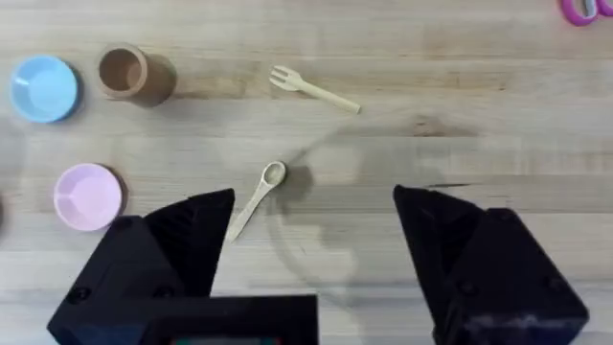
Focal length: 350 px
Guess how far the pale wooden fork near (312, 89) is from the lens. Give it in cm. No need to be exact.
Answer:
Maybe 41 cm.
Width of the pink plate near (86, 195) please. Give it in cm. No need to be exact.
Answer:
9 cm, roughly.
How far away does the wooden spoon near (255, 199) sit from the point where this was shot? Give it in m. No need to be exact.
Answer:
I'd estimate 0.41 m.
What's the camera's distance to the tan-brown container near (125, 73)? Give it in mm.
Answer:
It's roughly 404 mm from the lens.
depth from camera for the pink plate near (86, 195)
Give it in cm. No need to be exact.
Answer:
I'd estimate 41 cm.
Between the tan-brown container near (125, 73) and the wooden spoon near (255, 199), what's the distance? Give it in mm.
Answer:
Around 209 mm, point to point.
